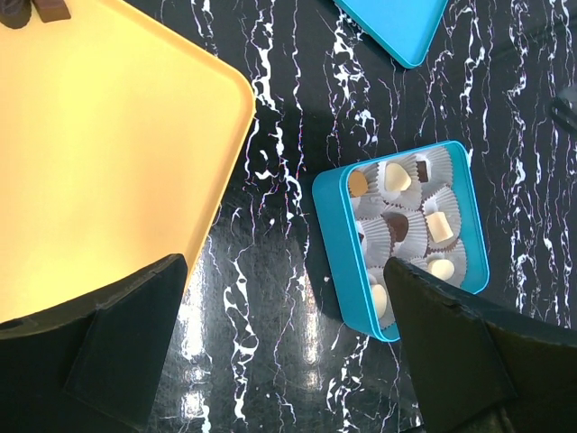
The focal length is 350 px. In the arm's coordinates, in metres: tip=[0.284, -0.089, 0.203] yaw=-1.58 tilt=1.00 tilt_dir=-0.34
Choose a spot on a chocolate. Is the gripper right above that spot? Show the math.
Chocolate: pixel (398, 221)
Where the gripper would land: (191, 250)
Gap right in the image ≈ 0.225 m
Gap up in the image ≈ 0.034 m
Image right, in the arm's axes = (cos(yaw), sin(yaw)) = (cos(-1.58), sin(-1.58)) = (-0.009, -1.000)
Image up, in the arm's axes = (-sin(yaw), cos(yaw)) = (1.000, -0.009)
Move = gap right · image right + gap up · image up = 0.225 · (-0.009, -1.000) + 0.034 · (1.000, -0.009) = (0.032, -0.225) m
New position = tip + move = (0.284, -0.089) + (0.032, -0.225) = (0.316, -0.314) m
Length of the move = √(0.032² + (-0.225)²) = 0.227 m
Lined up (within 0.02 m)? 0.227 ≥ 0.02, so no
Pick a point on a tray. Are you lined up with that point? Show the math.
Tray: pixel (124, 122)
Where the gripper would land: (191, 250)
Gap right in the image ≈ -0.059 m
Gap up in the image ≈ 0.107 m
Image right, in the arm's axes = (cos(yaw), sin(yaw)) = (cos(-1.58), sin(-1.58)) = (-0.009, -1.000)
Image up, in the arm's axes = (-sin(yaw), cos(yaw)) = (1.000, -0.009)
Move = gap right · image right + gap up · image up = -0.059 · (-0.009, -1.000) + 0.107 · (1.000, -0.009) = (0.108, 0.058) m
New position = tip + move = (0.284, -0.089) + (0.108, 0.058) = (0.392, -0.031) m
Length of the move = √(0.108² + 0.058²) = 0.123 m
Lined up (within 0.02 m)? 0.123 ≥ 0.02, so no
